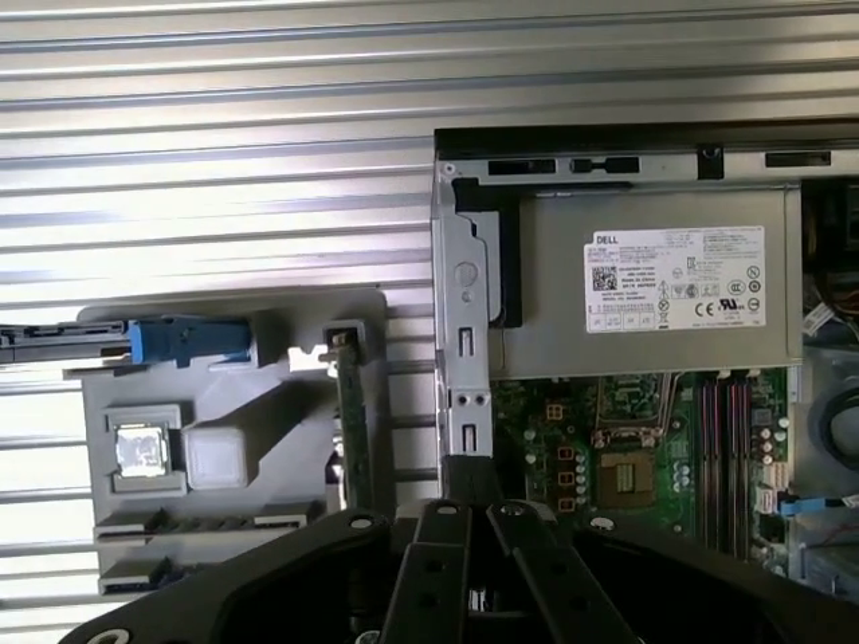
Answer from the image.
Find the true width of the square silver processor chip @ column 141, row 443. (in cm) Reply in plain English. 3.6 centimetres or so.
